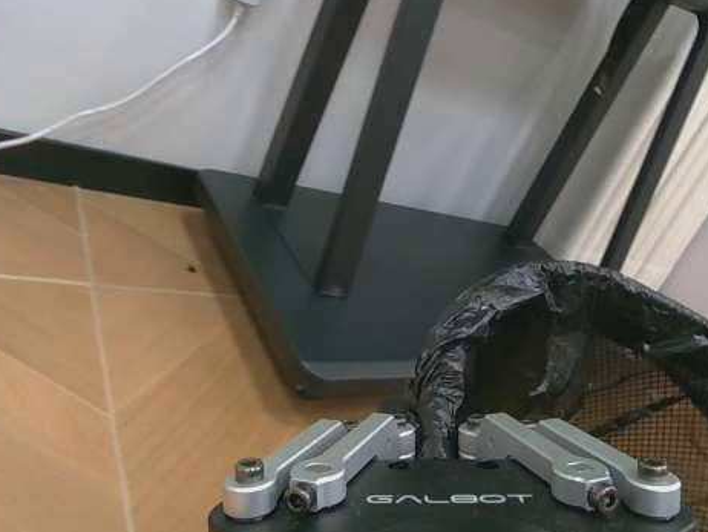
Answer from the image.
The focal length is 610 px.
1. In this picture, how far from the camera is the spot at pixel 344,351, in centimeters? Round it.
62 cm
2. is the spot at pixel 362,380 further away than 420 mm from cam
yes
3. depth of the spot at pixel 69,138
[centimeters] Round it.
83 cm
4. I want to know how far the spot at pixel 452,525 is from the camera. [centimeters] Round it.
13 cm
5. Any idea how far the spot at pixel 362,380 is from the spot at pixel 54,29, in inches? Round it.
22 in
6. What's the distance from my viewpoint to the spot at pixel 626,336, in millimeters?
264 mm
